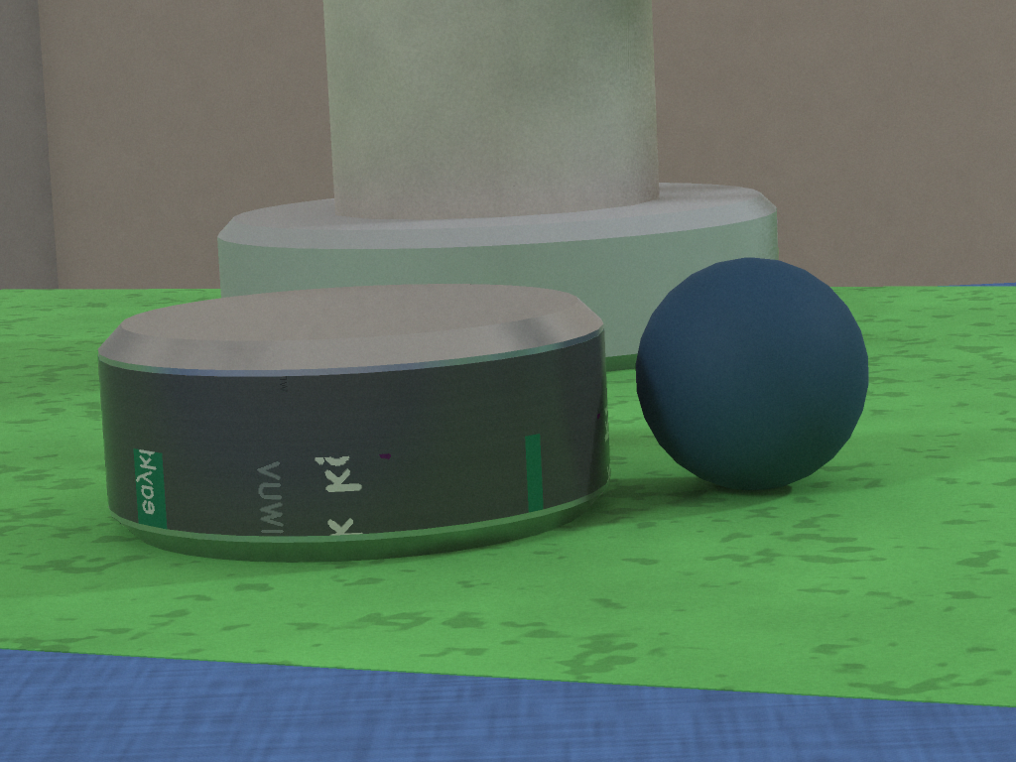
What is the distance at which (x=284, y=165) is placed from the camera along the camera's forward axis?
4.553 meters

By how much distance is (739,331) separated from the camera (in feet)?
1.443

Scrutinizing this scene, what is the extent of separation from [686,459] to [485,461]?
48 millimetres

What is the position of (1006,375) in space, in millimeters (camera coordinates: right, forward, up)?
(108, 577, 1)

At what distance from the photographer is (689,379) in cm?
44.2

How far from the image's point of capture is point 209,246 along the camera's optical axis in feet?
15.345

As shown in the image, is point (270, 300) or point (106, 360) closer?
point (106, 360)

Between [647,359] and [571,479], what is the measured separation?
3.1 cm

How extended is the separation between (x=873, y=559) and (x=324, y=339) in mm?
90

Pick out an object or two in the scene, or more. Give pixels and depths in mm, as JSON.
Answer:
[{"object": "can", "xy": [354, 421], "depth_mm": 410}]

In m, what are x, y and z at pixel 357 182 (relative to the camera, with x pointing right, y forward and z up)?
(-0.036, 0.645, 0.048)

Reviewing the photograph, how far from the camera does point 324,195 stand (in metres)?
4.511

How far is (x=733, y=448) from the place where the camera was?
1.454ft

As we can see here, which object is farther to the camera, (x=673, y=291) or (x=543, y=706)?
(x=673, y=291)

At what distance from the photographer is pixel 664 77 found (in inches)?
161.04

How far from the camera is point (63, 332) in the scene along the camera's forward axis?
0.741 m

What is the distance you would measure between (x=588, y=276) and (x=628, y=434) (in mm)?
87
